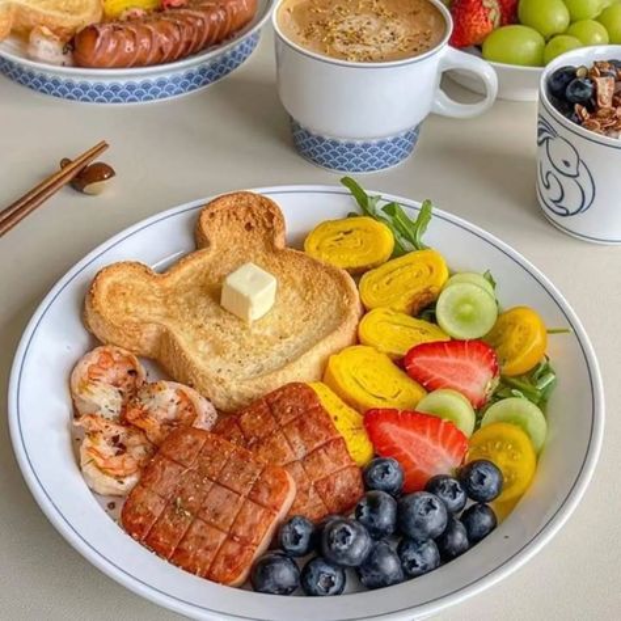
<question>Estimate depth: the cooked prawn at pixel (168,409). In millimetres, please.</question>
<answer>That's 649 mm.</answer>
<question>Which is farther from the spot the photo was taken from, the sliced strawberry at pixel (417,443) or the spot at (223,130)?</question>
<answer>Farther: the spot at (223,130)</answer>
<question>What's the distance from my viewpoint to the spot at (453,370), in millimetres?</question>
<answer>Somewhere near 668 mm.</answer>
<question>Is the spot at (354,363) or is the spot at (144,110) the farther one from the camera?</question>
<answer>The spot at (144,110) is farther.</answer>
<question>Please determine how far apart the cooked prawn at pixel (168,409) and the sliced strawberry at pixel (417,443) are. In millimetres, please.</question>
<answer>They're about 108 mm apart.</answer>
